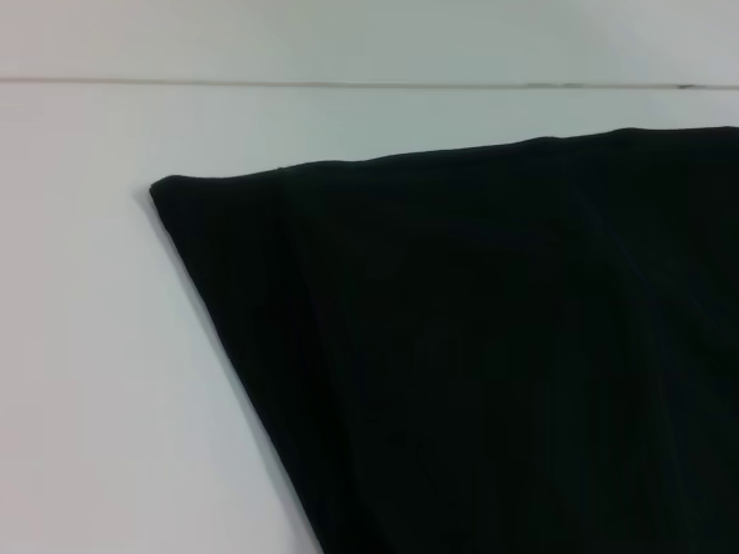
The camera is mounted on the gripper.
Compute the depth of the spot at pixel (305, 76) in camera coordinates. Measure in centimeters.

37.8 cm

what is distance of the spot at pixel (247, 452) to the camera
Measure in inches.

9.0 in

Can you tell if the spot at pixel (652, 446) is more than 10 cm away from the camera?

yes

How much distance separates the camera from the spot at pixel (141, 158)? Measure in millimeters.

301 mm

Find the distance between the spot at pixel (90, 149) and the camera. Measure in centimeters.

29.5 cm

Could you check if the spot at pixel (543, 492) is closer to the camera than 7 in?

no

